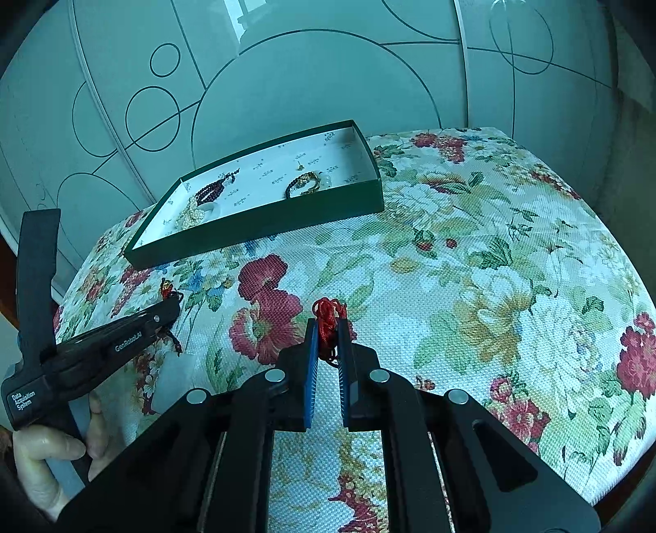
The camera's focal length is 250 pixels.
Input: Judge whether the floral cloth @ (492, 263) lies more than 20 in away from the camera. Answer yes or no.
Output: No.
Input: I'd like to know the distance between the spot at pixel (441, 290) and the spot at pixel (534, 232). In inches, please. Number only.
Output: 4.7
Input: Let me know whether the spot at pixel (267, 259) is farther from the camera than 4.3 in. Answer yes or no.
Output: Yes.
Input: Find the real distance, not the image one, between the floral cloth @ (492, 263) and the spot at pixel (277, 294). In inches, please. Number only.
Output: 6.7
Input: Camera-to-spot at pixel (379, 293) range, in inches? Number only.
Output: 6.8
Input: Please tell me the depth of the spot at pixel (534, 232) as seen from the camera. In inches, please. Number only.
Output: 6.7
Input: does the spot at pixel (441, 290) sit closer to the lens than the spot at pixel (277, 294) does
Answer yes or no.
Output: Yes.
